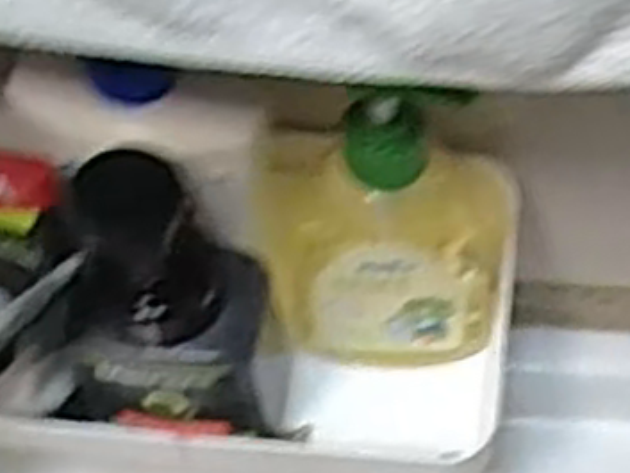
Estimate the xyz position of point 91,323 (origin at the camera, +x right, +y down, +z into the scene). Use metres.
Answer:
(-0.082, 0.033, 0.489)

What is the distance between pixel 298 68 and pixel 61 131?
0.497ft

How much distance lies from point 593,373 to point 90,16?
1.157 ft

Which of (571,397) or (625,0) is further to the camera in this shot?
(571,397)

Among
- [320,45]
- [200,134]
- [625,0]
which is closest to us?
[625,0]

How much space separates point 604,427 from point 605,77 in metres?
0.327

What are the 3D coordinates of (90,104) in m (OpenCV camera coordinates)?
(-0.077, -0.046, 0.467)

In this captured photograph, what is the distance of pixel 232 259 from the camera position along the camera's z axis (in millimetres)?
492

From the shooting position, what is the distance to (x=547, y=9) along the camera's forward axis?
1.010ft

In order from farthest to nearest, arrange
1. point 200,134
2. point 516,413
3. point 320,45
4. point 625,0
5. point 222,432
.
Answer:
point 516,413 → point 222,432 → point 200,134 → point 320,45 → point 625,0

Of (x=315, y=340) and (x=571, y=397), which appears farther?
(x=571, y=397)

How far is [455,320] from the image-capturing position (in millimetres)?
537

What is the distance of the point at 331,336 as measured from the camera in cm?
54.8

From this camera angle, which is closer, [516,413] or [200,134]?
[200,134]

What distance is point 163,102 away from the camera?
464 mm

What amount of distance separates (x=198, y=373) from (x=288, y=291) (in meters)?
0.064

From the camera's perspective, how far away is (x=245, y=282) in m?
0.496

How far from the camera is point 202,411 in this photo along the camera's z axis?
0.511m

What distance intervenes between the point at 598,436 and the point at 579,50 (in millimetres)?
340

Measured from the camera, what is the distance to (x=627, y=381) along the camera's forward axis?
618mm

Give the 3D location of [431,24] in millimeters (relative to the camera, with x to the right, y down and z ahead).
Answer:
(29, -53, 323)

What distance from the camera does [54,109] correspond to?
1.552 feet

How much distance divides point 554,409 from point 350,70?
32.2 cm
